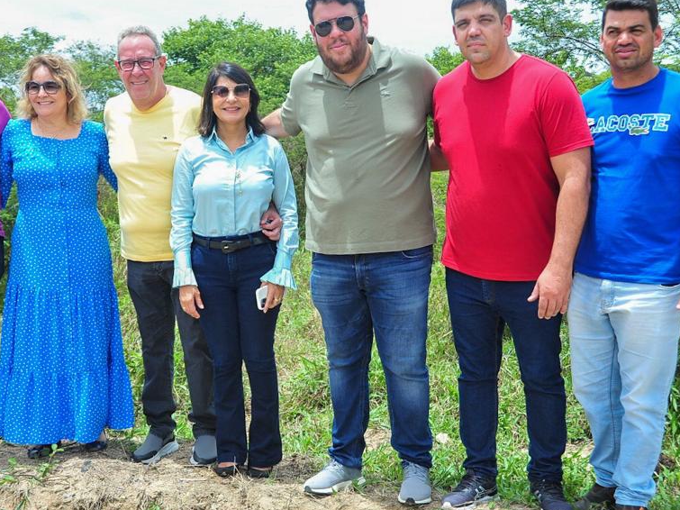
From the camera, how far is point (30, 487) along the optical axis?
3784 millimetres

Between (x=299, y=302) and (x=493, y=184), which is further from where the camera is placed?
(x=299, y=302)

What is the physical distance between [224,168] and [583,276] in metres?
1.61

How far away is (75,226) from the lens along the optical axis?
3.84m

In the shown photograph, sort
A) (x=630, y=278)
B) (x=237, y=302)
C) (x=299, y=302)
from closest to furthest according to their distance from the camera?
(x=630, y=278) → (x=237, y=302) → (x=299, y=302)

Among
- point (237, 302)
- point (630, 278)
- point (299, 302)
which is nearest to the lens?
point (630, 278)

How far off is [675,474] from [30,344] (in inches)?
131

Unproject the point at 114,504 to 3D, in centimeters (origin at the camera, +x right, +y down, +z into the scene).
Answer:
(-108, 120, 369)

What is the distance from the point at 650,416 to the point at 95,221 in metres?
2.71

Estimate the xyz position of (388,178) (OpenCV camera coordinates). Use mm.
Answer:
(207, -326, 3341)

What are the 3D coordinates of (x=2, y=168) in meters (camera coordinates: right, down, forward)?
(-1.73, -0.45, 3.88)

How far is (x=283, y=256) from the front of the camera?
3.53 m

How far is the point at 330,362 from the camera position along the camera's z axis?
12.0ft

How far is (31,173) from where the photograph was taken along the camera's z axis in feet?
12.3

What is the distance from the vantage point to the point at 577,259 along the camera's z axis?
10.5 ft

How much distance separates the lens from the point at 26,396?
391 cm

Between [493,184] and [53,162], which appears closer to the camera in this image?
[493,184]

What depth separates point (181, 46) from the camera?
19884mm

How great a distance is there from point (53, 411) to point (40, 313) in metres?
0.52

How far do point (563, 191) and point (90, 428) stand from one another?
8.54 ft

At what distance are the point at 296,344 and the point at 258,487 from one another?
290 cm

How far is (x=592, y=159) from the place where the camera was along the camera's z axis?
10.3ft

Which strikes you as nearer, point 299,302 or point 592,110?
point 592,110
